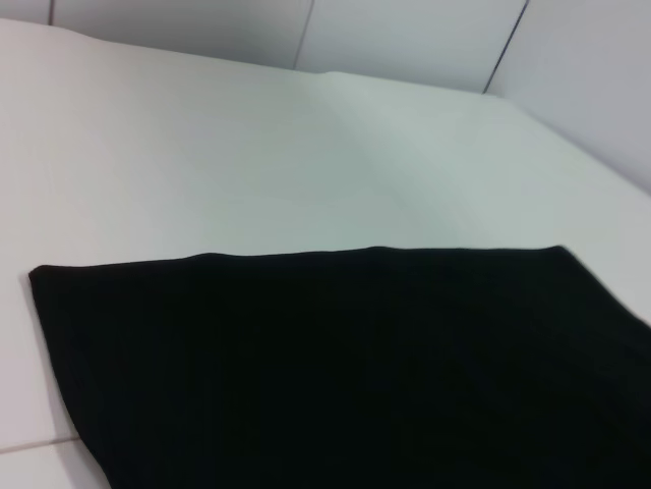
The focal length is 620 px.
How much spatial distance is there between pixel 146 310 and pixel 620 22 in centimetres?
86.3

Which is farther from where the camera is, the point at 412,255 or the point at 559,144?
the point at 559,144

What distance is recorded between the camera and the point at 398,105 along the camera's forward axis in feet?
2.99

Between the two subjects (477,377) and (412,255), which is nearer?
(477,377)

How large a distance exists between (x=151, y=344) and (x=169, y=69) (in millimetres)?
467

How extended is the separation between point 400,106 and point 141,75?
384 millimetres

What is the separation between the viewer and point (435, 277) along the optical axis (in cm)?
54.3

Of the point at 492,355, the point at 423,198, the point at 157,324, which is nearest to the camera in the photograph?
the point at 157,324

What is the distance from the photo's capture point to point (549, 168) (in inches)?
34.85

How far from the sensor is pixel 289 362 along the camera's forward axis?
15.73 inches

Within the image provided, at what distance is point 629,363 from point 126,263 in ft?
1.35

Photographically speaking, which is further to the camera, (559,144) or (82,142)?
(559,144)

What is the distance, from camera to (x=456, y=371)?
0.45 metres

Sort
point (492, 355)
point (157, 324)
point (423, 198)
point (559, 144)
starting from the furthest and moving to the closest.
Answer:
point (559, 144), point (423, 198), point (492, 355), point (157, 324)

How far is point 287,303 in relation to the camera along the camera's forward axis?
448mm

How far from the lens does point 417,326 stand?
1.560 feet

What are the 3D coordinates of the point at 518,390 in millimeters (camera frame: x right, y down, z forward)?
(143, 103, 449)

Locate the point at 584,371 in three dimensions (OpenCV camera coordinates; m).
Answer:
(0.210, 0.098, 0.494)

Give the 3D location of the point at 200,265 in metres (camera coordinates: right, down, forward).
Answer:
(-0.086, 0.013, 0.451)

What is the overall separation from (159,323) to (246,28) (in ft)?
1.93

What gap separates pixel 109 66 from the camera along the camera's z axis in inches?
27.31

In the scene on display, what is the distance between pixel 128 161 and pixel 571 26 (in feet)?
2.56

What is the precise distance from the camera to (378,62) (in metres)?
1.00
